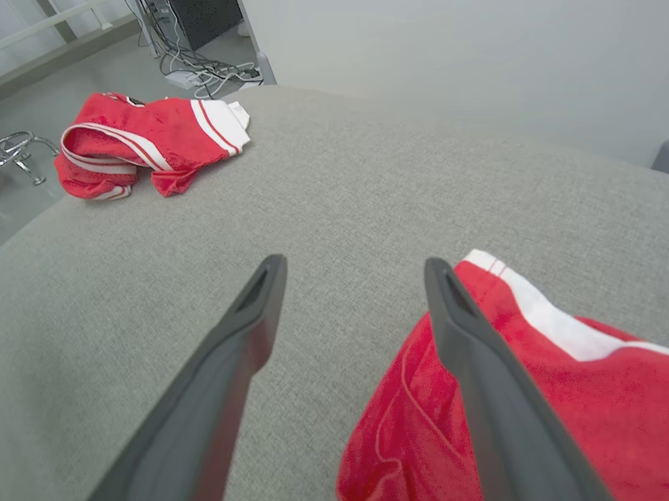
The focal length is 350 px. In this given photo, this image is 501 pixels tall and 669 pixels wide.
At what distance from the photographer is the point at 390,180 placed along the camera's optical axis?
311mm

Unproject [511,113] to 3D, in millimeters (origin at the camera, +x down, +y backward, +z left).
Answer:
(-242, -586, -309)

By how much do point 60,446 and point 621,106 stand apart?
2.349 feet

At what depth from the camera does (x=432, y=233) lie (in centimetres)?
25.6

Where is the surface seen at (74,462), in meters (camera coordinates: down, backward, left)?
(0.136, -0.228, 0.166)

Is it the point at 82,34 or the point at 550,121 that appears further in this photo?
the point at 82,34

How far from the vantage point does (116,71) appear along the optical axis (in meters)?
2.040

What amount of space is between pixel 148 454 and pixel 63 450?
10.11 inches

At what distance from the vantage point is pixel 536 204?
0.257 metres

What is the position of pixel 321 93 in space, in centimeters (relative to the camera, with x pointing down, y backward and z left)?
(-22.5, -50.0, 1.8)

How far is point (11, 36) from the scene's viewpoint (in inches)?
79.62

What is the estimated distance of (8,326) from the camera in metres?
0.330

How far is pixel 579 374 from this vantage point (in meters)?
0.121

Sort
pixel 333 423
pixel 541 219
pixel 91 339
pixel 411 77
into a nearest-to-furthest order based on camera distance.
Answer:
pixel 333 423 → pixel 541 219 → pixel 91 339 → pixel 411 77

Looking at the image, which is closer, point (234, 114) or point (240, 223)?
point (240, 223)

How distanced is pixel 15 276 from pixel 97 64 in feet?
8.222

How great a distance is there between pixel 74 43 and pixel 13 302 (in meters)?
2.705

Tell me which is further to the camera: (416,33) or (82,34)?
(82,34)

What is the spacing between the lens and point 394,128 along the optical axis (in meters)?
0.382

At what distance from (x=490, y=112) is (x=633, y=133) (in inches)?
8.90

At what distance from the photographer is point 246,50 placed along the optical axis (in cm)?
183.7

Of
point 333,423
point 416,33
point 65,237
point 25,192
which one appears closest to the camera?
point 333,423

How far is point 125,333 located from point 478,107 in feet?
2.106
